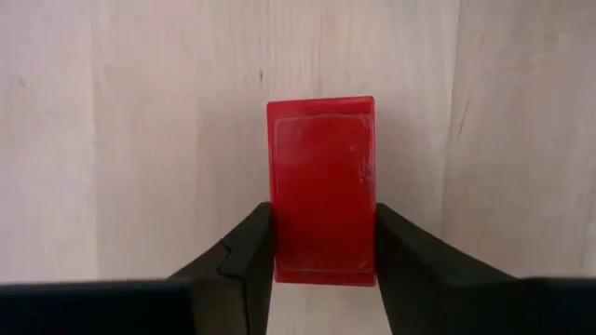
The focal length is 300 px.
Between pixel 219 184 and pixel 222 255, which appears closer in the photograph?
pixel 222 255

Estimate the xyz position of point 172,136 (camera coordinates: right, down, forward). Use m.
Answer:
(-0.049, -0.012, 0.120)

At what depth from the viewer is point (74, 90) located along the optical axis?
0.124 meters

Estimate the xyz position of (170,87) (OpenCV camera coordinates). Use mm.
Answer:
(-49, -30, 118)

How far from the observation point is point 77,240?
0.427ft

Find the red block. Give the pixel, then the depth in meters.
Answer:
[323, 190], 0.092 meters

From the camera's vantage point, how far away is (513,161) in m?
0.103

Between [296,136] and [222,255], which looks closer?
[222,255]

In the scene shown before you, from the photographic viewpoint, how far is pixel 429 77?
10.5 cm

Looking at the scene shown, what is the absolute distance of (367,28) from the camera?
4.18 inches

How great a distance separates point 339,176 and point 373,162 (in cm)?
1.1

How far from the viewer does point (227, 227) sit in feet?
0.393

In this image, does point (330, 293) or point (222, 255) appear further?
point (330, 293)

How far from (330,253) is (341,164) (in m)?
0.028

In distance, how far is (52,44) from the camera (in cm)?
12.4

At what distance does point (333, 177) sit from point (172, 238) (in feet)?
0.246

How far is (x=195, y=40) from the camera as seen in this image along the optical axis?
115 mm
